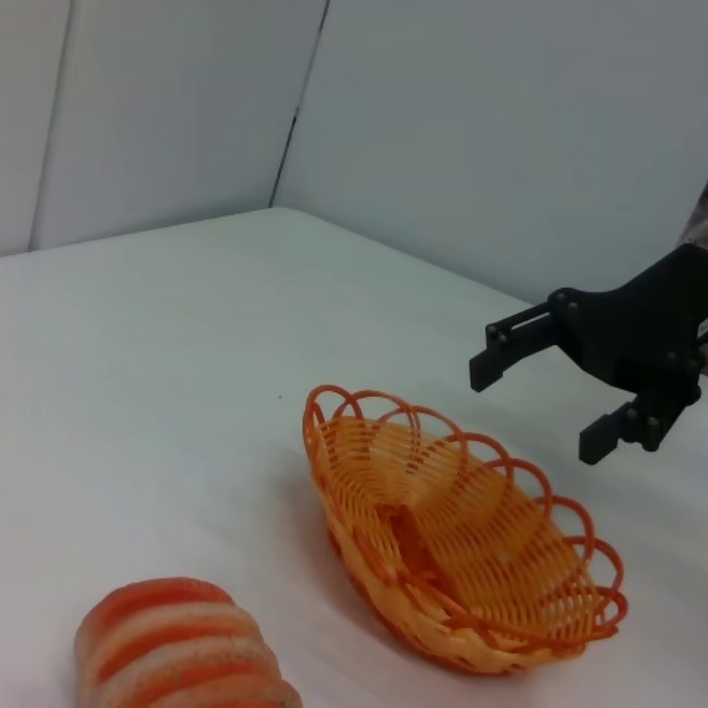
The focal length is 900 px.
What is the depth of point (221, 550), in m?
0.370
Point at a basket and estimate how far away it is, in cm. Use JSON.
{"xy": [463, 564], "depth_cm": 38.7}
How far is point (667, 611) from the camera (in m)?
0.426
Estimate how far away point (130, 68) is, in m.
0.630
